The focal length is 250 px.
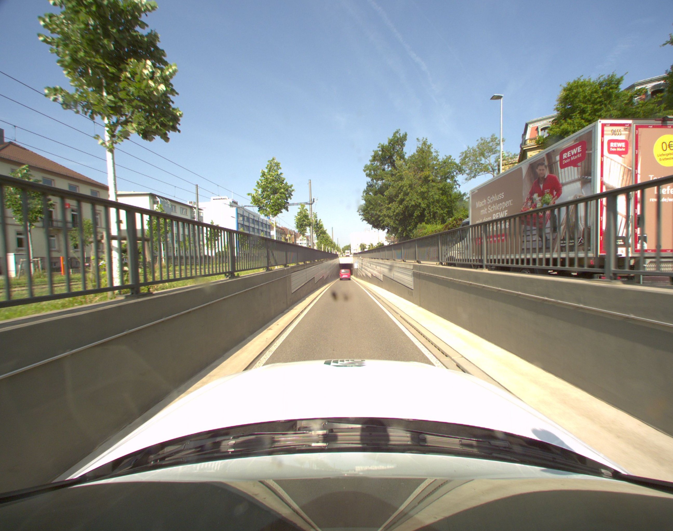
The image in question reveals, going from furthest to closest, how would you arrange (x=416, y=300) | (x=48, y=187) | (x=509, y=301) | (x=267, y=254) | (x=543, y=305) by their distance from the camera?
(x=416, y=300) > (x=267, y=254) > (x=509, y=301) > (x=543, y=305) > (x=48, y=187)

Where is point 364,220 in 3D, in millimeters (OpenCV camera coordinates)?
(4746, -8948, 52338)

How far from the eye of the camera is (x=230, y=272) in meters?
5.26

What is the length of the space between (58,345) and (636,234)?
5194 mm

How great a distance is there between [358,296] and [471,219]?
6988 mm

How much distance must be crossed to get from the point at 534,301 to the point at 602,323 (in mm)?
948

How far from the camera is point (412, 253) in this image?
10882 mm

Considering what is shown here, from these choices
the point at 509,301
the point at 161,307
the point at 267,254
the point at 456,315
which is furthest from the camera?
the point at 267,254

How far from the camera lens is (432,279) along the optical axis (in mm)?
7843

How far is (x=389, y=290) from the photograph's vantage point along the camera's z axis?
1530 centimetres

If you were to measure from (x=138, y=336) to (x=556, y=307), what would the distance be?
490 cm

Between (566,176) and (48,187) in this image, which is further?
(566,176)

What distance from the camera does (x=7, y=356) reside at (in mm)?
1570

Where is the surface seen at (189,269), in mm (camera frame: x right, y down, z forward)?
(-2310, 85, 3842)

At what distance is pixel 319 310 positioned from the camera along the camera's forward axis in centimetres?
912

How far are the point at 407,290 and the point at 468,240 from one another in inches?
211

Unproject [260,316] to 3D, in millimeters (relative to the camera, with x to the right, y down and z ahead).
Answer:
(-2029, 1298, 6324)

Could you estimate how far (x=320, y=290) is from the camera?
17381 millimetres

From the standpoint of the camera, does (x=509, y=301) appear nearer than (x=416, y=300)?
Yes

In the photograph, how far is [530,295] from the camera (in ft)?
12.1

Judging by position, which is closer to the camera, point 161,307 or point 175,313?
point 161,307

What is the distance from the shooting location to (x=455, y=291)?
619 cm

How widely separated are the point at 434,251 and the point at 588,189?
167 inches
